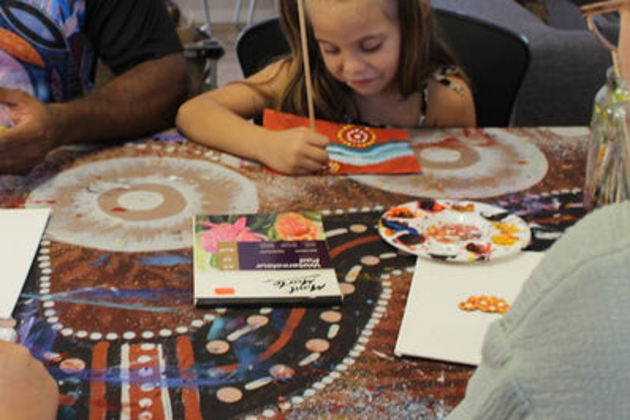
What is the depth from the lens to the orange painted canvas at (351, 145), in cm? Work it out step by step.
Edge pixels: (263, 126), (414, 150)
True size across the view: about 23.6 cm
Size in pixels = sqrt((414 - 263)^2 + (150 - 126)^2) = 153 px
Focal length: about 980 px
Depth = focal length * true size / size in pixels = 980 * 23.6 / 153 = 151.2 cm
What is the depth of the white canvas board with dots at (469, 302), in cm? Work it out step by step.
Edge pixels: (394, 353), (543, 255)
True size across the view: about 19.1 cm
Size in pixels = sqrt((543 - 394)^2 + (353 - 255)^2) = 178 px
Depth = focal length * true size / size in pixels = 980 * 19.1 / 178 = 105.2 cm
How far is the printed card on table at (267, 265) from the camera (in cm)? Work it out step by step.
Edge pixels: (192, 262), (331, 259)
True size across the view: about 16.1 cm
Size in pixels = sqrt((331 - 192)^2 + (262 - 259)^2) = 139 px
Depth = focal length * true size / size in pixels = 980 * 16.1 / 139 = 113.5 cm
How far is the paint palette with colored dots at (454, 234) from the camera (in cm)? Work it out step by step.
Edge pixels: (378, 231), (531, 231)
True size across the view: about 18.9 cm
Size in pixels = 531 - 378 = 153 px
Depth = focal length * true size / size in pixels = 980 * 18.9 / 153 = 121.1 cm
